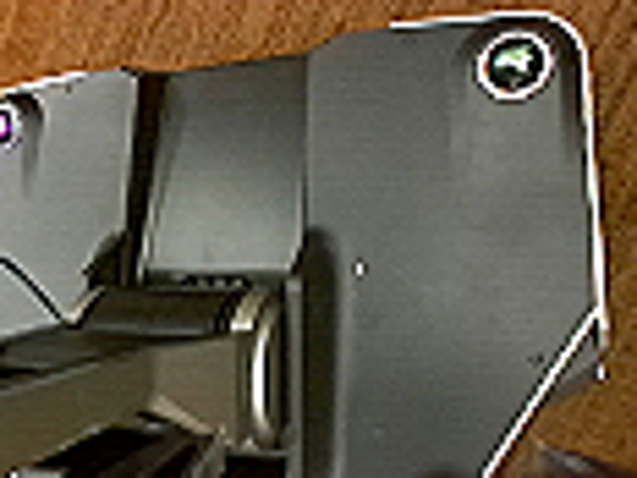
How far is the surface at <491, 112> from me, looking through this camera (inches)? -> Approximately 15.7 in.
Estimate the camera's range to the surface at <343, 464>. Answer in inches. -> 14.9 in or so.
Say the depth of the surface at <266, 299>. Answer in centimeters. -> It's roughly 36.4 cm from the lens.
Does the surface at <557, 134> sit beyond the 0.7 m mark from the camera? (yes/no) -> no
